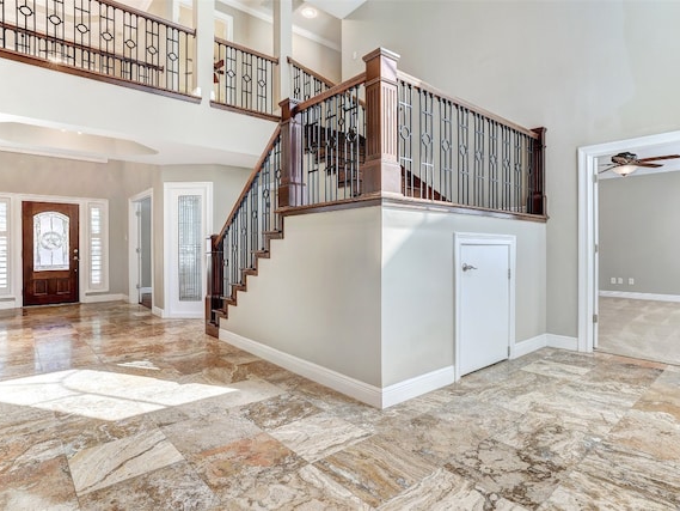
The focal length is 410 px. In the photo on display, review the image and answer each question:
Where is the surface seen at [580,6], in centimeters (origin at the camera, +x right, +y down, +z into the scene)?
(245, -253, 410)

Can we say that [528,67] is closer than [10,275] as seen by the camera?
Yes

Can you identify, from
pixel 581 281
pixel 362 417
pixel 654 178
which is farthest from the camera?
pixel 654 178

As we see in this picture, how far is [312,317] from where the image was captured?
3.40 m

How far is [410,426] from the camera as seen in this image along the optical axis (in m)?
2.48

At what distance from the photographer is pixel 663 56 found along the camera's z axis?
3.59 meters

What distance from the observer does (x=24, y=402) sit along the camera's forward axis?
299 centimetres

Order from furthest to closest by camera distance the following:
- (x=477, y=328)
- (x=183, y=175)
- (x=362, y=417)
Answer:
(x=183, y=175)
(x=477, y=328)
(x=362, y=417)

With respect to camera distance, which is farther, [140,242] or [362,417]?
[140,242]

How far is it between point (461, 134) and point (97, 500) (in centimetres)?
477

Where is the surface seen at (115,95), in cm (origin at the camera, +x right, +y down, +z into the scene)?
(-238, -170, 446)

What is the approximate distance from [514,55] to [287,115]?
2.85m

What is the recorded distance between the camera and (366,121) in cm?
288

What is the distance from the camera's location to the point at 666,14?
3558mm

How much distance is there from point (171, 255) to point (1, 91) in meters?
3.12

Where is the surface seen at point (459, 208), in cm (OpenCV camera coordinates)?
(97, -38, 328)

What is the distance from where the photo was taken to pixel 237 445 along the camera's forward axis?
7.49 feet

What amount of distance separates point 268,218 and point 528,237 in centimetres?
272

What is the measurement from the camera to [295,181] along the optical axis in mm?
3687

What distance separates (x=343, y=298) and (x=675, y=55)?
3.63 metres

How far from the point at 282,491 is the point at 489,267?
8.38ft

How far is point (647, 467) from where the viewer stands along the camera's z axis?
1976mm

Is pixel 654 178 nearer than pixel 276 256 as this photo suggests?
No
